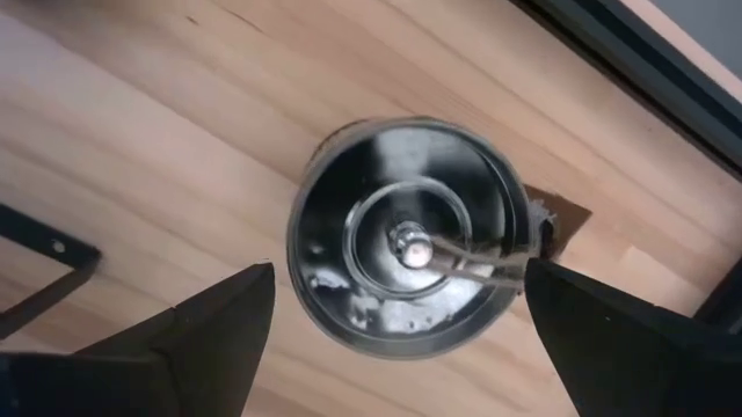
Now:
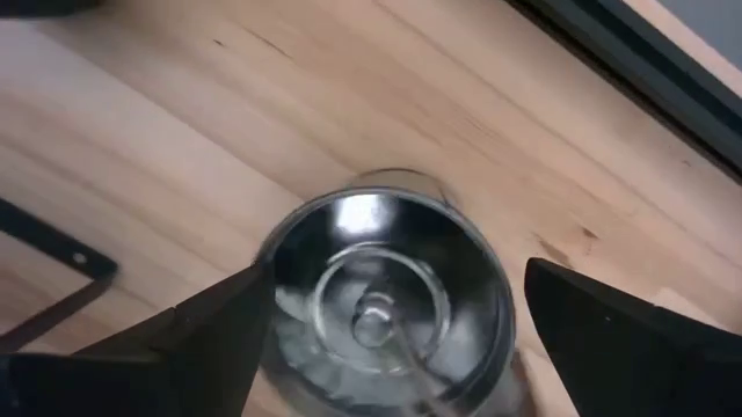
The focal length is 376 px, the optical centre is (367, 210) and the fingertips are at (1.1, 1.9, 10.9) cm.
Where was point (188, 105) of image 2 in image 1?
[166, 87]
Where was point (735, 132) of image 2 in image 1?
[705, 109]
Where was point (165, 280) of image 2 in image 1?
[146, 263]
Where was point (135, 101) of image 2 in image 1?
[111, 84]
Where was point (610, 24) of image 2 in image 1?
out of view
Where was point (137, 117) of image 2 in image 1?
[118, 103]
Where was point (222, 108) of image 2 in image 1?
[200, 88]
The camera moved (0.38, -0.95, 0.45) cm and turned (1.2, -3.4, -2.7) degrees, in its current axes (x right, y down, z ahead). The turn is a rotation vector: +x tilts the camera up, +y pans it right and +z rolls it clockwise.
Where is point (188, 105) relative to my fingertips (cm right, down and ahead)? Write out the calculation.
In image 1: (166, 87)
Lens distortion: small, but the shift is too small to rely on once the turn is undone
Estimated depth ≈ 18.3 cm
Right of the camera = (x - centre x) * depth / focal length = (188 - 367) * 18.3 / 376 = -8.7 cm
Down from the camera = (y - centre y) * depth / focal length = (105 - 210) * 18.3 / 376 = -5.1 cm
From the fingertips = (right, down, depth) - fingertips = (-8.7, -5.1, 18.3) - (1.1, 1.9, 10.9) = (-9.8, -7.0, 7.4) cm
Between the fingers? no
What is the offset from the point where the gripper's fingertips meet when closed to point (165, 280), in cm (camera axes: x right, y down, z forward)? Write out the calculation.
In image 1: (146, 263)
Lens distortion: small
Without the rotation = (146, 263) rotated by (-1.2, 3.4, 2.7) degrees = (172, 260)
Disparity in y = 260 - 280 = -20 px
Pixels from centre = 260 - 210 = 50 px
Depth = (focal length * move down - pixels from centre * move ahead) / disparity = (376 * (-0.95) - 50 * 0.45) / (-20) = (-357.2 - 22.5) / (-20) = -379.7 / (-20) = 19.0 cm
Right of the camera = (x - centre x) * depth / focal length = (165 - 367) * 19.0 / 376 = -10.2 cm
Down from the camera = (y - centre y) * depth / focal length = (280 - 210) * 19.0 / 376 = 3.5 cm
From the fingertips = (right, down, depth) - fingertips = (-10.2, 3.5, 19.0) - (1.1, 1.9, 10.9) = (-11.3, 1.6, 8.1) cm
Between the fingers? no
